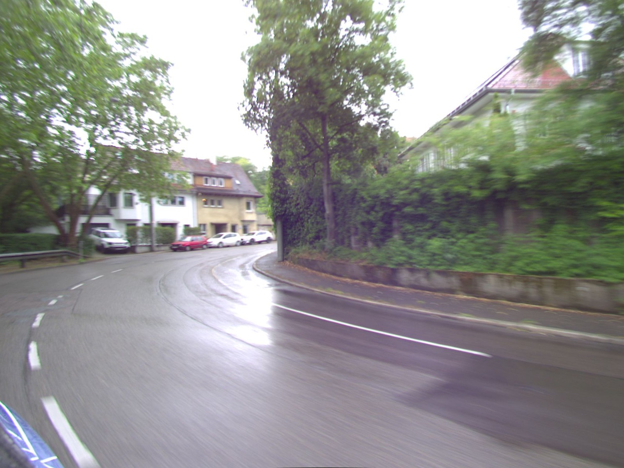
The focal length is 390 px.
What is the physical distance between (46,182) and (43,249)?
12571 mm

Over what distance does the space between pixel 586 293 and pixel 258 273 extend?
1211 cm

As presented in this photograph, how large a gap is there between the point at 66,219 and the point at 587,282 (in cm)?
3978

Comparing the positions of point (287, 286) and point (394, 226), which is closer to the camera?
point (394, 226)

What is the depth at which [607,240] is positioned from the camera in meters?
7.84

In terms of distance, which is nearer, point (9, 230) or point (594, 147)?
point (594, 147)

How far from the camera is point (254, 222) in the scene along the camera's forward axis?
48977 mm

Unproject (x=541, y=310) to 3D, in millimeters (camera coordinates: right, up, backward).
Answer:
(4663, -1515, -7760)

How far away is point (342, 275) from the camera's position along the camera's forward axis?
1306cm

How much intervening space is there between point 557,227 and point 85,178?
28.9m

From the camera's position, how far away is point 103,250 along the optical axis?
33507 millimetres

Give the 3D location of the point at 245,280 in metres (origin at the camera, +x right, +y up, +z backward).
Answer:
(-2.52, -1.72, -14.90)

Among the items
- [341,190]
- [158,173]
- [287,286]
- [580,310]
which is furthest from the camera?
[158,173]

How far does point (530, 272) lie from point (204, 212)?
1603 inches

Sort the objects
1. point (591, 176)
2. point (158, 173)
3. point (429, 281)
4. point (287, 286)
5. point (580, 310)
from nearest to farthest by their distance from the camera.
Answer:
point (580, 310), point (591, 176), point (429, 281), point (287, 286), point (158, 173)

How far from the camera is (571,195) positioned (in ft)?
27.1

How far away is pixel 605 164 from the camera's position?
25.5 feet

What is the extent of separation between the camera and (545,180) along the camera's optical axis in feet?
28.3

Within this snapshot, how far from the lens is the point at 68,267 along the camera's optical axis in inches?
907

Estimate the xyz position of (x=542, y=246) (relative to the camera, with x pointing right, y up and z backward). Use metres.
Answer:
(5.04, -0.26, -8.33)

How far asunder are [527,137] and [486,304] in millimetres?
3626

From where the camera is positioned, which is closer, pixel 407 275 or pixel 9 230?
pixel 407 275

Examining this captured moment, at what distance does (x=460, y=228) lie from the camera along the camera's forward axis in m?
10.1
